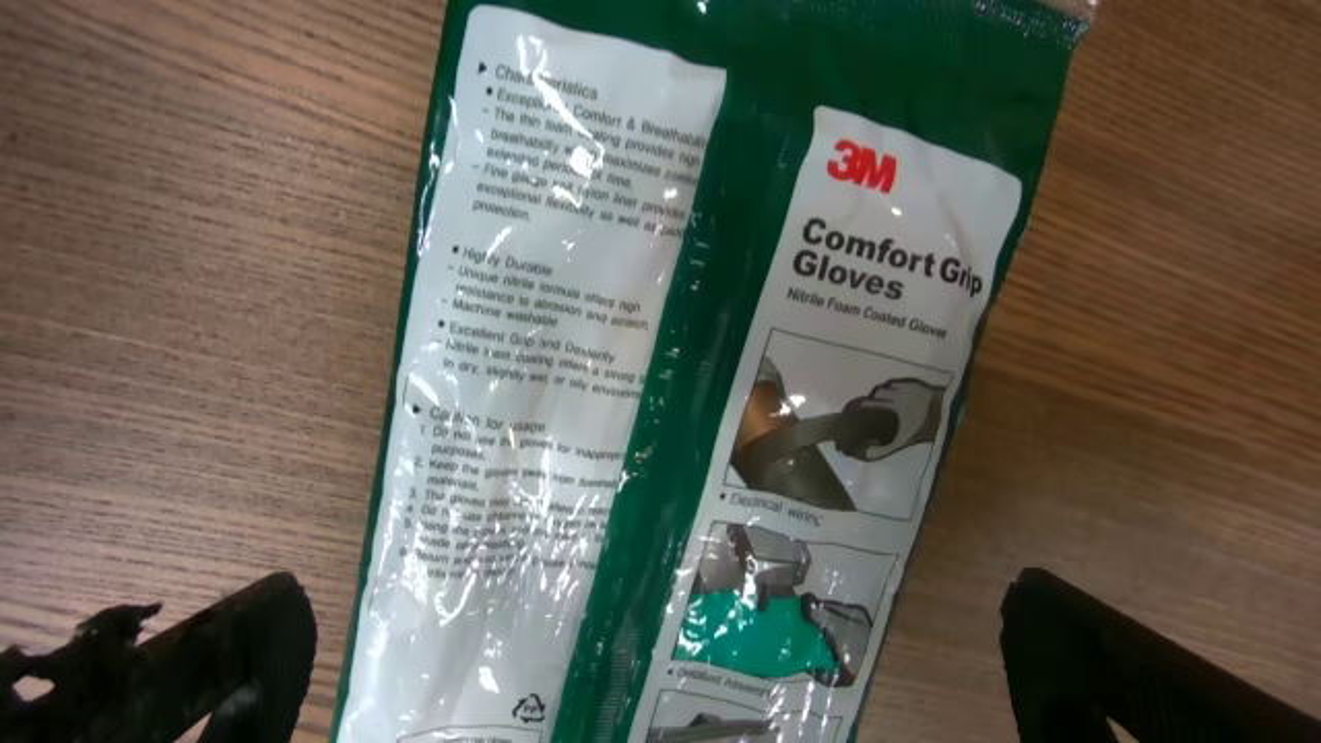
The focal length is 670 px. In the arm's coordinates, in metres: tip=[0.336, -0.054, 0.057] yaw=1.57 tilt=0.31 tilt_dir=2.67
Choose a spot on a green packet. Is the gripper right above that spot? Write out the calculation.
Green packet: at (727, 178)
Spot straight below the gripper: (622, 476)
Gap right in the picture ≈ 0.021 m
Gap up in the picture ≈ 0.065 m
Picture right, in the arm's axes = (cos(yaw), sin(yaw)) = (cos(1.57), sin(1.57)) = (0.001, 1.000)
Picture up, in the arm's axes = (-sin(yaw), cos(yaw)) = (-1.000, 0.001)
Move = gap right · picture right + gap up · picture up = 0.021 · (0.001, 1.000) + 0.065 · (-1.000, 0.001) = (-0.065, 0.021) m
New position = tip + move = (0.336, -0.054) + (-0.065, 0.021) = (0.271, -0.033) m
Distance to move = √((-0.065)² + 0.021²) = 0.068 m
Lined up (within 0.02 m)? 0.068 ≥ 0.02, so no
